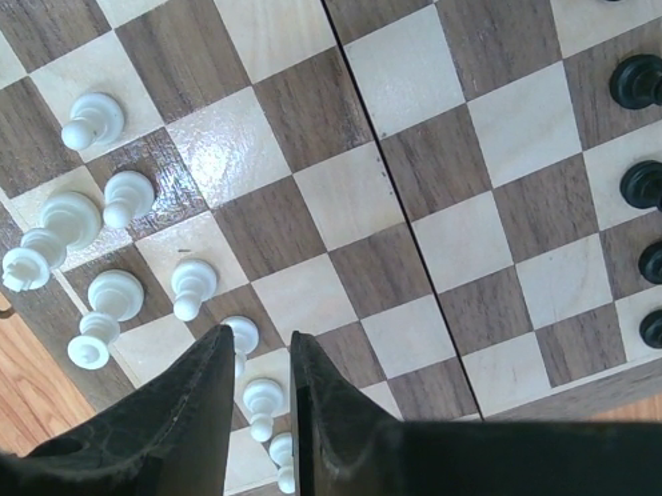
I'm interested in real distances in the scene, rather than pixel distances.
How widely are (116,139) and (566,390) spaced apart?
0.635ft

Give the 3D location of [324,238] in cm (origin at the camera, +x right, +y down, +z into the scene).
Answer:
(-0.3, -0.3, 19.7)

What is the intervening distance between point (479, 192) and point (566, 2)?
0.059 metres

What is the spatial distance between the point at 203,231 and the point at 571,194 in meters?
0.123

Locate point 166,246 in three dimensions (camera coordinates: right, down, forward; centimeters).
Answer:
(-5.7, -0.1, 19.4)

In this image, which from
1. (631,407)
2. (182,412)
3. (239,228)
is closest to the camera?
(182,412)

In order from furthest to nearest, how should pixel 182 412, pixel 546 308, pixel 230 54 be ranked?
pixel 546 308 > pixel 230 54 > pixel 182 412

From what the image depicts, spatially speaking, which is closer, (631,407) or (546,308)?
(546,308)

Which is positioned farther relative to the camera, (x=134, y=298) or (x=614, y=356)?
(x=614, y=356)

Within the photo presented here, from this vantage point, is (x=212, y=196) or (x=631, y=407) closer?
(x=212, y=196)

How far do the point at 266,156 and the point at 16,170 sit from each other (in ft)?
0.267

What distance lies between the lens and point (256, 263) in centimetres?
19.9

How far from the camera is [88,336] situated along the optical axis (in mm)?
165

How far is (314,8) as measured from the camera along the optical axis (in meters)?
0.165

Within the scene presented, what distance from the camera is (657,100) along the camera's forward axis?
16.7 cm

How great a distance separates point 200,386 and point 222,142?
9.9 cm

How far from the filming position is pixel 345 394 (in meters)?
0.097

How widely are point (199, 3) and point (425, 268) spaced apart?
113mm

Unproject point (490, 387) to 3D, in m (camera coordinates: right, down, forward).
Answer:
(0.063, 0.055, 0.231)

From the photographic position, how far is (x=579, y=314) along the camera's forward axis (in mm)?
218

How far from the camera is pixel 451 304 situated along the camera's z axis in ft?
0.696

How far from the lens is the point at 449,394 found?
0.231 metres

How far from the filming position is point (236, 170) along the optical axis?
18.4 cm
